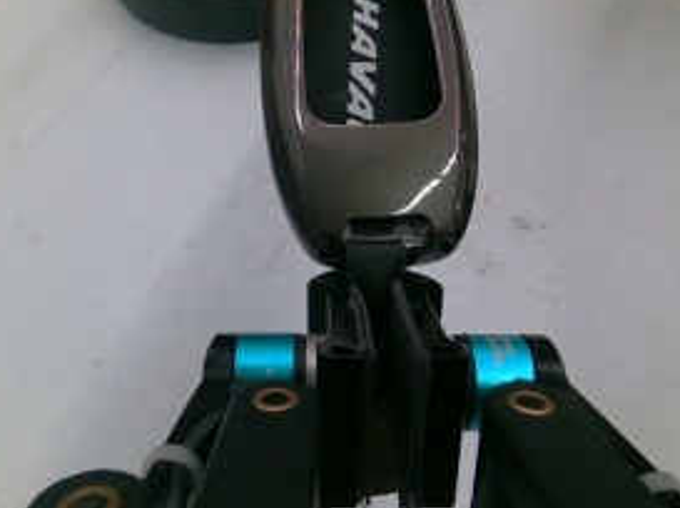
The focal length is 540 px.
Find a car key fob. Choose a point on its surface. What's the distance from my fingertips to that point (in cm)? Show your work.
Where the fingertips would meet: pixel (362, 324), depth ≈ 11.4 cm
Car key fob: pixel (364, 68), depth ≈ 9.4 cm
Forward = object depth - fingertip depth = 9.4 - 11.4 = -2.0 cm
Right of the fingertips ≈ -0.1 cm
Down from the fingertips ≈ -4.6 cm
Straight-line distance = sqrt(forward^2 + right^2 + down^2) = sqrt((-2.0)^2 + (-0.1)^2 + (-4.6)^2) = 5.0 cm
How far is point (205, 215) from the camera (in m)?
0.257
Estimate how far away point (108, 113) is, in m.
0.286
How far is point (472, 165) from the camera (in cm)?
9.1
